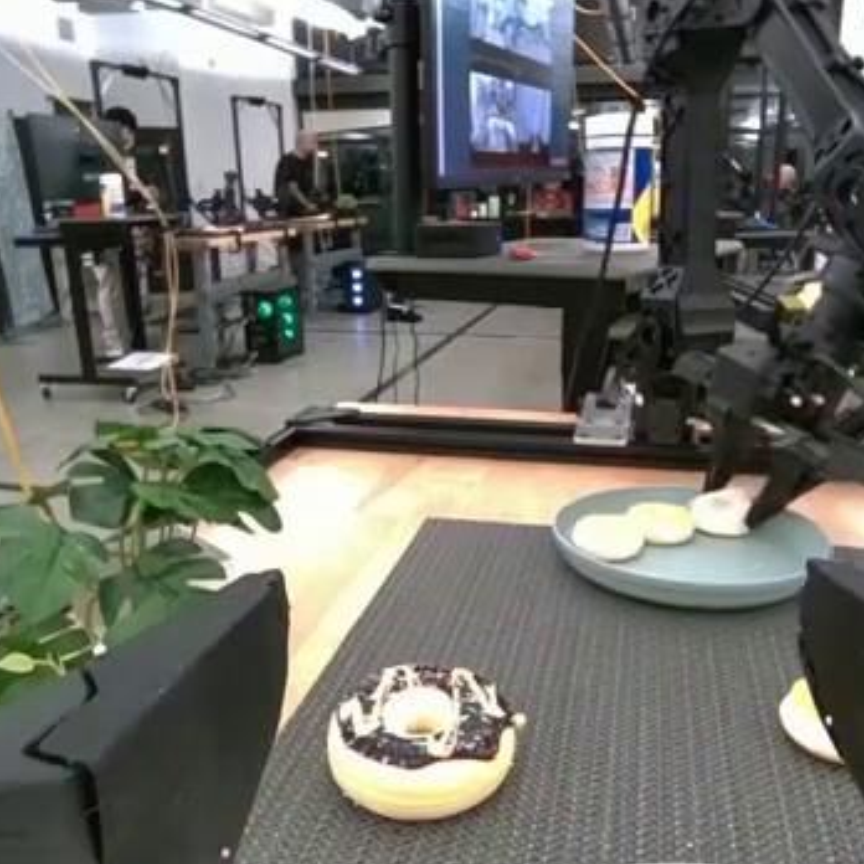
After a 90-degree counterclockwise rotation of the image, is the potted green plant positioned above or below the donut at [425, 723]?
[1] above
[2] below
Answer: 2
Packing a shelf left to right in the order shown in the photo, does the potted green plant go in before or after the donut?
[1] before
[2] after
Answer: 1
If the items were numbered upward starting from the bottom of the picture, which of the donut or the potted green plant gets the larger number?
[1] the donut
[2] the potted green plant
Answer: 2
